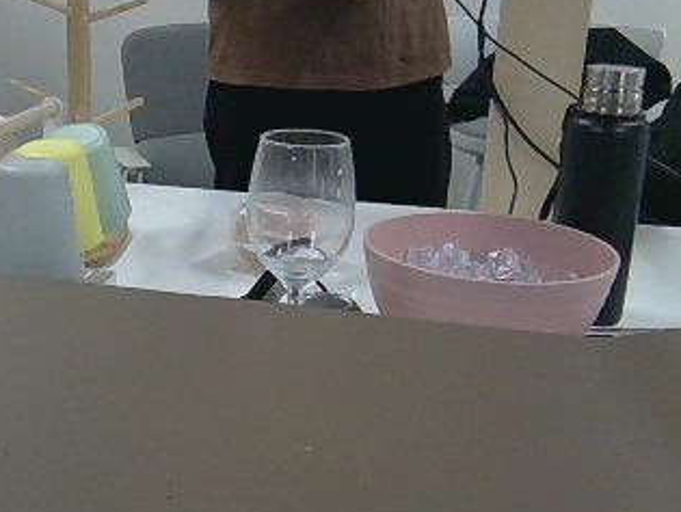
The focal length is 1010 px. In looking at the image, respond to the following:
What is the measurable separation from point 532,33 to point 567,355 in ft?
2.113

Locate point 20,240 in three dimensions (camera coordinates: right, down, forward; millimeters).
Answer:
(-232, -11, 711)

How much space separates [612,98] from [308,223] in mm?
352

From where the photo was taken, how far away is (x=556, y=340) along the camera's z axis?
0.614 metres

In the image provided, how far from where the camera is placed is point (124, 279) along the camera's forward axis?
0.975 m

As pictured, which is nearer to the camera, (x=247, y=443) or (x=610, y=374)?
(x=247, y=443)

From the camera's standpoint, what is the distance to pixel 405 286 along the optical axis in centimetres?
76.0

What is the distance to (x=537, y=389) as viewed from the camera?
54.4cm

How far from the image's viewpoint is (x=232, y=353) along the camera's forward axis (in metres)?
0.561

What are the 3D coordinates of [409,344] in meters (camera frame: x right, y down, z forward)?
(0.039, 0.051, 0.591)

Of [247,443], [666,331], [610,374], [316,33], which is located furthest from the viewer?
[316,33]

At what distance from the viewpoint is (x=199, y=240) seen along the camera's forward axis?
1121 millimetres

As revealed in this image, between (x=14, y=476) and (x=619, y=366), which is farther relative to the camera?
(x=619, y=366)

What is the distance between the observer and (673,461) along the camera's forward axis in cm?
48.0

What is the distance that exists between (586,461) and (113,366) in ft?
0.791

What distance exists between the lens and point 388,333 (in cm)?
60.3

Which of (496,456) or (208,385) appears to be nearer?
(496,456)

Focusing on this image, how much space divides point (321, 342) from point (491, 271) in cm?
30.6

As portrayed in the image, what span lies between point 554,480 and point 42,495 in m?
0.221

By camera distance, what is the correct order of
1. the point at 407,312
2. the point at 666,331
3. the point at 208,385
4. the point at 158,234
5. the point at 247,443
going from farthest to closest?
the point at 158,234 → the point at 407,312 → the point at 666,331 → the point at 208,385 → the point at 247,443

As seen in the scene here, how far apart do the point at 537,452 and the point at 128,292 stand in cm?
28.7

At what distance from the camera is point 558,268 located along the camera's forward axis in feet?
2.863

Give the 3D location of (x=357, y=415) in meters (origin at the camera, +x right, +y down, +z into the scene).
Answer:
(0.008, 0.078, 0.497)
